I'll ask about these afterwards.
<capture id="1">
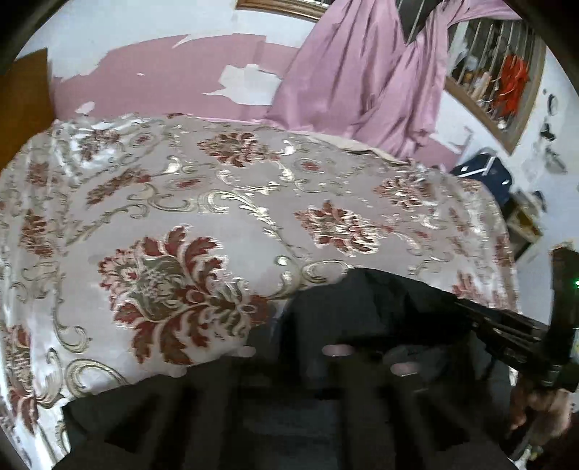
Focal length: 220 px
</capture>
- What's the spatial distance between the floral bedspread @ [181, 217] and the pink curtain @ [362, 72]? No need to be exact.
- About 804 mm.
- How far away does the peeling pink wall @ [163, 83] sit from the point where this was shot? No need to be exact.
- About 561 mm.
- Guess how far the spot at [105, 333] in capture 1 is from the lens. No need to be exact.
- About 147 mm.
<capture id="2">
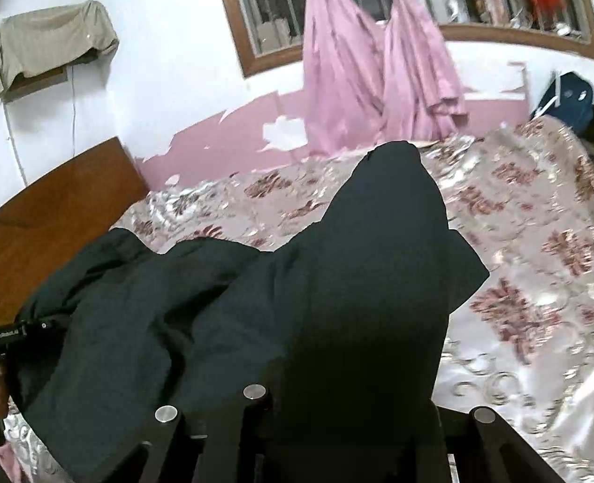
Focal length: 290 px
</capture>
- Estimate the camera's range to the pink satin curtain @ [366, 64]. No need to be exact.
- About 993 mm.
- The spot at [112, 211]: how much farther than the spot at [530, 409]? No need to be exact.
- About 1161 mm.
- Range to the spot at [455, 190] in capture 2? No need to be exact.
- About 672 mm.
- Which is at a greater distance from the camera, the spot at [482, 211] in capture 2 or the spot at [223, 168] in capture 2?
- The spot at [223, 168] in capture 2.
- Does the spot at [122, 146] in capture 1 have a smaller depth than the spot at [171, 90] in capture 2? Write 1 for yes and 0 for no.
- 1
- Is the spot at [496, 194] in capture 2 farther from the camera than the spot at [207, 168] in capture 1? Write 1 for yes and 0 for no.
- 1
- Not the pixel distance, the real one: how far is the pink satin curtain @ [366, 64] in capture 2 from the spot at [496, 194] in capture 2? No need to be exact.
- About 741 mm.
